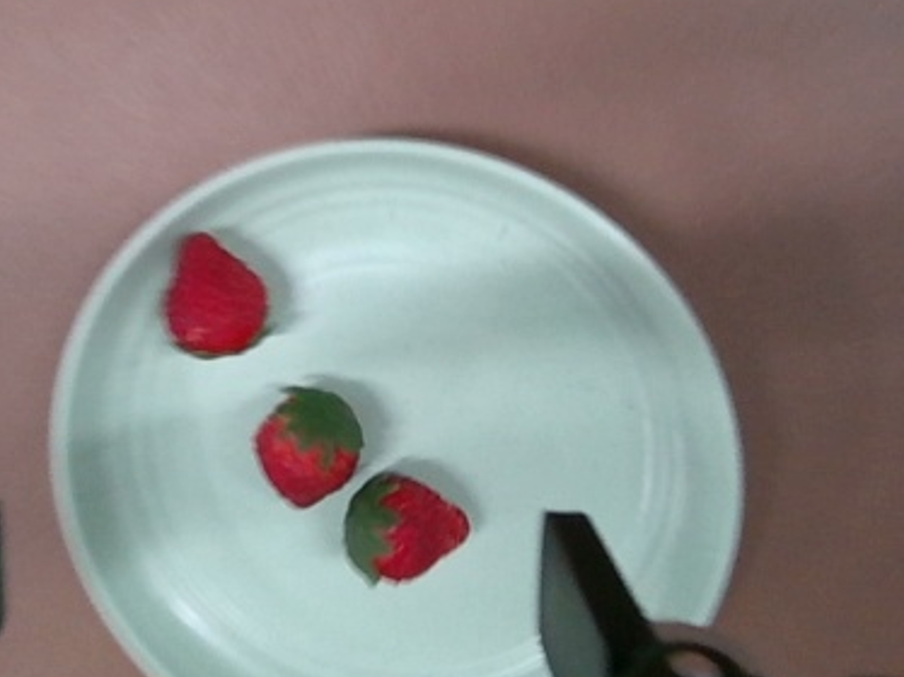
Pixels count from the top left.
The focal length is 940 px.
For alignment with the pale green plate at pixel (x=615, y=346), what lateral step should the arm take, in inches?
Right by 3.6 in.
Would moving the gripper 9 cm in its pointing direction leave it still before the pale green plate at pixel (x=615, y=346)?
Yes.
